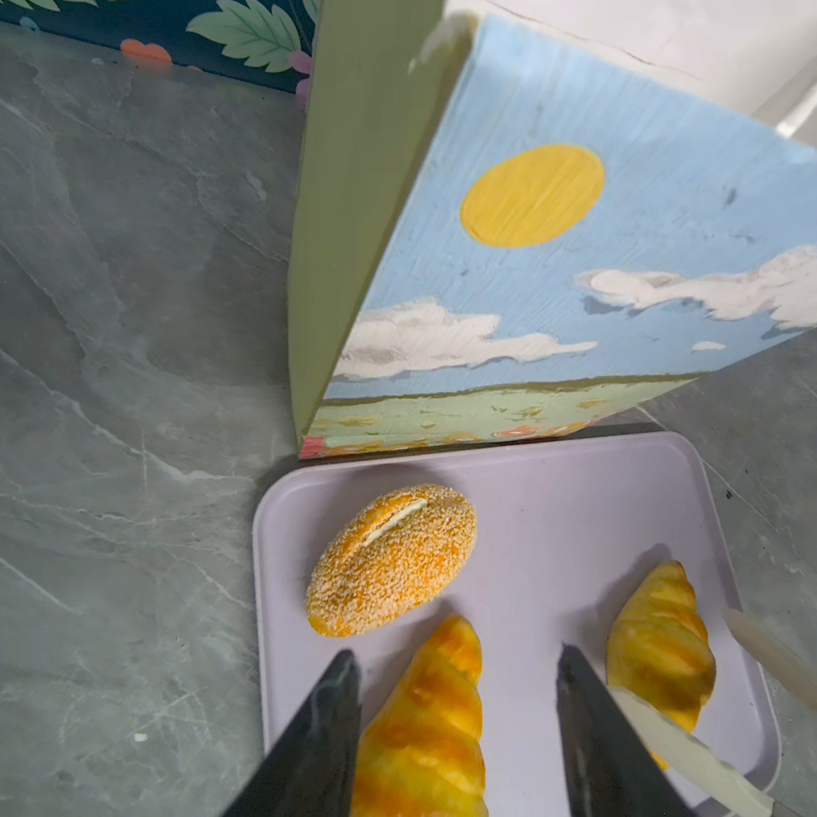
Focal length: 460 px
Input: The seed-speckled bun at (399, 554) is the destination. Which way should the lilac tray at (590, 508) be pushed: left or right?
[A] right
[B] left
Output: B
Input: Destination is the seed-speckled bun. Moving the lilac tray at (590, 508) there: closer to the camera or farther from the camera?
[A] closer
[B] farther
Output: A
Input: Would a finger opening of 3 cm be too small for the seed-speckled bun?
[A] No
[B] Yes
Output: B
